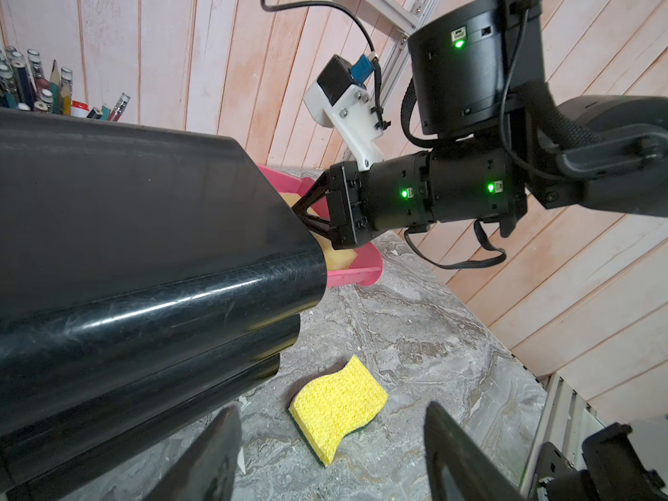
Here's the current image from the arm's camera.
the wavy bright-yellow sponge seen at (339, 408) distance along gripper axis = 14.3 cm.
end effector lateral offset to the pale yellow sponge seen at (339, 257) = 0.8 cm to the right.
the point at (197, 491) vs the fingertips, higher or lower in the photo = Lower.
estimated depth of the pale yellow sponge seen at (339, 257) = 29.6 cm.
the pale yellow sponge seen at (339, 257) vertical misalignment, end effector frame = 4.7 cm down.
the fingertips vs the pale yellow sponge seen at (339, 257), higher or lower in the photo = Lower.
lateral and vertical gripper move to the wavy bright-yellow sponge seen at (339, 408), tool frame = 0.9 cm to the right / 19.1 cm down.
